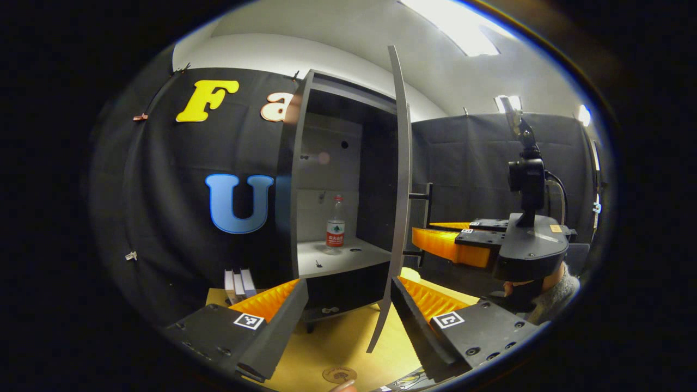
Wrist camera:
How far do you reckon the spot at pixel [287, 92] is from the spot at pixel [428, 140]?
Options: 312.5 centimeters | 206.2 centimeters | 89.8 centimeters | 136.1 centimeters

89.8 centimeters

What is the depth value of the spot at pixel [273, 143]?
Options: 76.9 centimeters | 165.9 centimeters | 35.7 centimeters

76.9 centimeters

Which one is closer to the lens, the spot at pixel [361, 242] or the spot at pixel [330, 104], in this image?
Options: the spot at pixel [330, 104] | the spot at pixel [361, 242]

the spot at pixel [330, 104]

